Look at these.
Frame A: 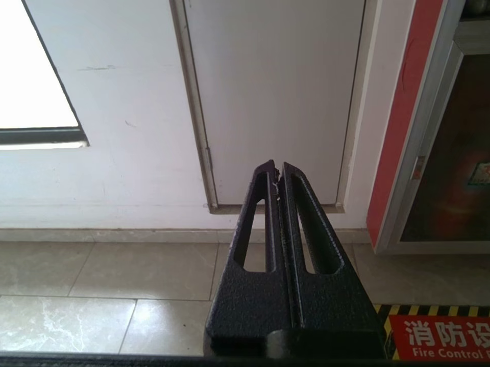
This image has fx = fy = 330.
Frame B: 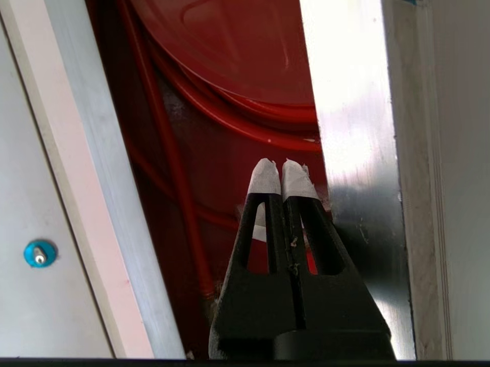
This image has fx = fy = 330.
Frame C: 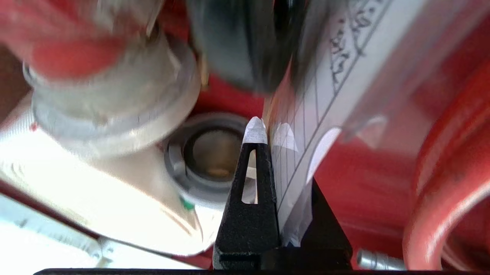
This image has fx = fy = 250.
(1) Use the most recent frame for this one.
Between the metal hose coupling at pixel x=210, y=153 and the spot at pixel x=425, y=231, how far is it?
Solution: ~17.7 centimetres
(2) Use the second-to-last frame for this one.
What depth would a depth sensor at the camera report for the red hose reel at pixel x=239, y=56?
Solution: I'd say 39.0 centimetres.
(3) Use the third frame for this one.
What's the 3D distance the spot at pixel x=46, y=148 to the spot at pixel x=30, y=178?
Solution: Straight line: 5.7 centimetres.
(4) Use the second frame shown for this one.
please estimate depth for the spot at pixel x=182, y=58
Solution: 39.0 centimetres or so.
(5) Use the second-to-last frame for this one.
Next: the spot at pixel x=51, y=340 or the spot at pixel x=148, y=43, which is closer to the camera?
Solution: It looks like the spot at pixel x=148, y=43 is nearer.
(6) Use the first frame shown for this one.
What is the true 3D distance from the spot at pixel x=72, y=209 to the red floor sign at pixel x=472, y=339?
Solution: About 164.4 centimetres apart.
